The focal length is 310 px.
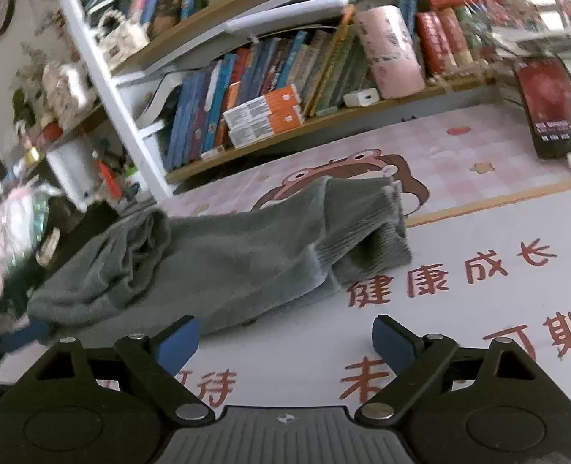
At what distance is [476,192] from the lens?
228 millimetres

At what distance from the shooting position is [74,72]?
545mm

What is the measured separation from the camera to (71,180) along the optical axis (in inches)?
32.99

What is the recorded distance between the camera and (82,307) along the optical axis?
10.15 inches

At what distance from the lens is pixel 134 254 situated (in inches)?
12.28

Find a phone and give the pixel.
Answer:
[557, 107]

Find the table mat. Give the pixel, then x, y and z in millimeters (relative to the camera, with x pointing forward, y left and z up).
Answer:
[485,276], at (153, -114, -24)

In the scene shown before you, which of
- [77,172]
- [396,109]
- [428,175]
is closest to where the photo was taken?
[428,175]

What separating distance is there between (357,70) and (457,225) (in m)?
0.446

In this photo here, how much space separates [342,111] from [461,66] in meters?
0.251

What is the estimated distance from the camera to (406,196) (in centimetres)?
26.8

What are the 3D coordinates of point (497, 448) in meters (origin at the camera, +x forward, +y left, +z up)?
(0.036, -0.038, -0.038)

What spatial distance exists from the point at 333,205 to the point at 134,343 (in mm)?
167

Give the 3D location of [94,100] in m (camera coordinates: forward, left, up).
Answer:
(0.614, 0.459, 0.323)

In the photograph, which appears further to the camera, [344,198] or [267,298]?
[344,198]

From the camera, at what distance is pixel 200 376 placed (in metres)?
0.176

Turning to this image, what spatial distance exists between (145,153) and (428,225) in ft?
1.979

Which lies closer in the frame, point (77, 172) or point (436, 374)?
point (436, 374)

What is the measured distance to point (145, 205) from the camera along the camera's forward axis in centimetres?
76.5
